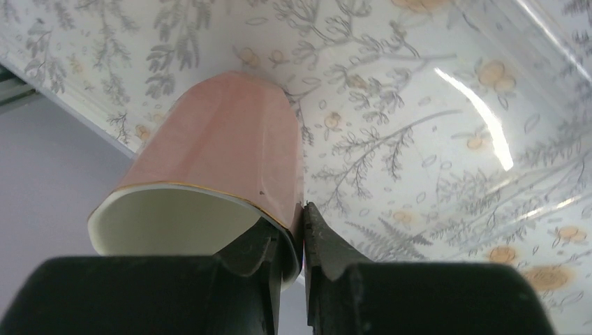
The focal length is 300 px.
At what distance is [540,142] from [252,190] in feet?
0.569

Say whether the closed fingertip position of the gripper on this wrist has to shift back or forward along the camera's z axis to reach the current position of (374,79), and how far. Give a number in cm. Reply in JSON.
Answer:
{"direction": "forward", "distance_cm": 2.9}

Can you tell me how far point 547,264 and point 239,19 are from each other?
27.9 centimetres

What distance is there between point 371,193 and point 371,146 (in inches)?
1.64

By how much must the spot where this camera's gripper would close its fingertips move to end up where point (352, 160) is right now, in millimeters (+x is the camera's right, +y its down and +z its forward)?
(42, -26, 66)

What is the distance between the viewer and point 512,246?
0.222m

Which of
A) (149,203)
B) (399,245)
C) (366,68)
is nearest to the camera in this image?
(149,203)

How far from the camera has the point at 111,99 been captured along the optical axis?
0.796 feet

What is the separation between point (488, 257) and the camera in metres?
0.235

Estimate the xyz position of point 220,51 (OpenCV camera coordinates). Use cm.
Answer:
(-5.0, -7.7, 19.4)

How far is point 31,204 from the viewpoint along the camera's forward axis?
0.253m

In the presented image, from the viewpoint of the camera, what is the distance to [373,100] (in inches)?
7.32

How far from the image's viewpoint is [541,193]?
0.192m

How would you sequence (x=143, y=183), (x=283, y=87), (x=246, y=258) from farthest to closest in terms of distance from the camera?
(x=283, y=87) → (x=143, y=183) → (x=246, y=258)

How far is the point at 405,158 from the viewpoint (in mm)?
203

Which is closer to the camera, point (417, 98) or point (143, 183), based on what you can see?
point (143, 183)

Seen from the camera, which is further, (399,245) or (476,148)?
(399,245)

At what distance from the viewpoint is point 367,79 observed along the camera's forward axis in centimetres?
17.9

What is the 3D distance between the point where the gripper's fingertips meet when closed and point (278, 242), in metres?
0.048

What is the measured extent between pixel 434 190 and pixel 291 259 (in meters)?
0.139

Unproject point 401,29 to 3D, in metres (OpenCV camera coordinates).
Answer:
(0.055, -0.076, 0.160)

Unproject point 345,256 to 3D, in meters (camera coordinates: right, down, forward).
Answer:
(0.013, 0.023, 0.082)

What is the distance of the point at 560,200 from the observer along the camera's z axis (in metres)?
0.192

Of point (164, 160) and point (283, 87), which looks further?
point (283, 87)

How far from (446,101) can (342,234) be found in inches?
5.48

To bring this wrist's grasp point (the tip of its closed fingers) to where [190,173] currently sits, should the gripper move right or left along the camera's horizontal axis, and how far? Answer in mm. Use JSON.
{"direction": "left", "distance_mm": 35}

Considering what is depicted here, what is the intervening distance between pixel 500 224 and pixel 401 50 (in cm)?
14.6
